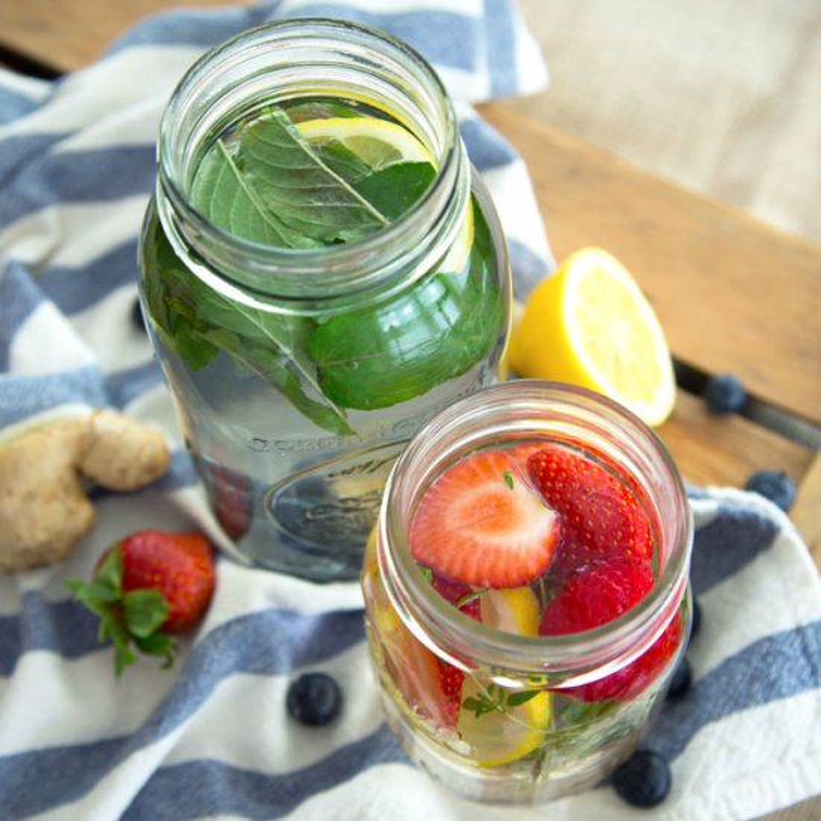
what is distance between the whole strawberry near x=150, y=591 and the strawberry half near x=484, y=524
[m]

~0.128 m

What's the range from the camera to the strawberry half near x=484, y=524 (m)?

The depth is 0.461 m.

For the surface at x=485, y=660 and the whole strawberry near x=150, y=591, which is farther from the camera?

The whole strawberry near x=150, y=591 sits farther back.

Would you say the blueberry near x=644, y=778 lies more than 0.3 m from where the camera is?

yep

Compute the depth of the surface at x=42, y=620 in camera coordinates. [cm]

I'd estimate 56.7 cm.

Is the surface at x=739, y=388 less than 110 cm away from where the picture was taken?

yep

